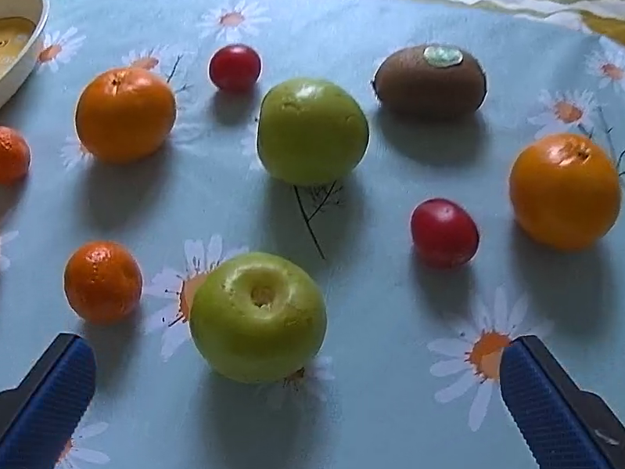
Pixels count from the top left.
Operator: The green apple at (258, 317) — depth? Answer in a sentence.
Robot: Relative to the camera, the green apple at (258, 317) sits at a depth of 16.5 centimetres.
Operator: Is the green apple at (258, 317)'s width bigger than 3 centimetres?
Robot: Yes.
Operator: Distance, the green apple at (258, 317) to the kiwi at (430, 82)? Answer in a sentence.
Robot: The 3D distance between the green apple at (258, 317) and the kiwi at (430, 82) comes to 16.0 centimetres.
